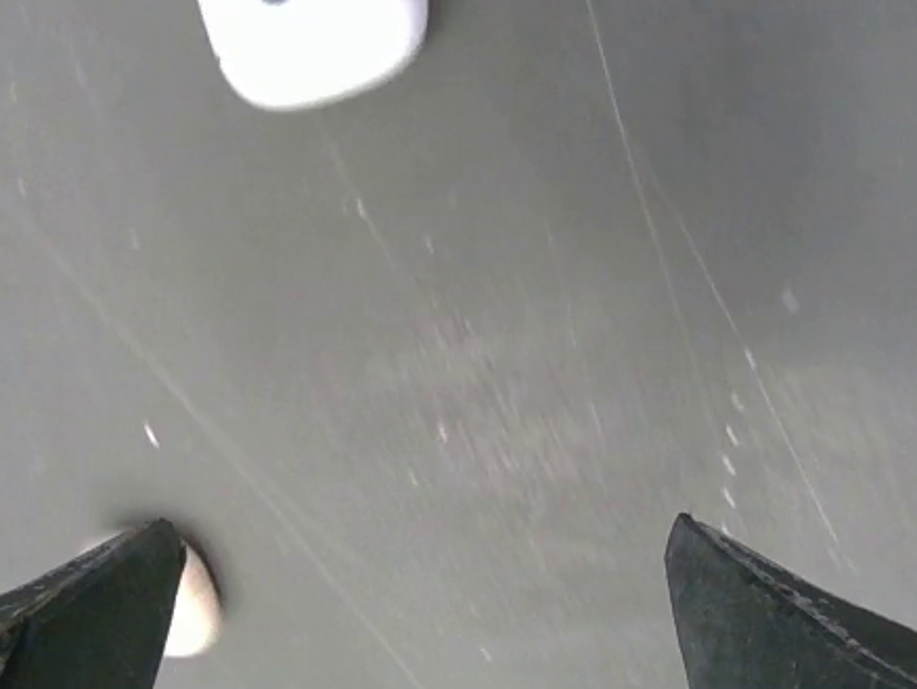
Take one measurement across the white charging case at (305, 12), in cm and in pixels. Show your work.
Real span ≈ 5.1 cm
Edge pixels: (202, 12), (426, 12)
Span in the image = 426 - 202 = 224 px
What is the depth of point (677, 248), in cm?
18.3
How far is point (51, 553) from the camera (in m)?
0.340
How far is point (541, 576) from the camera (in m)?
0.239
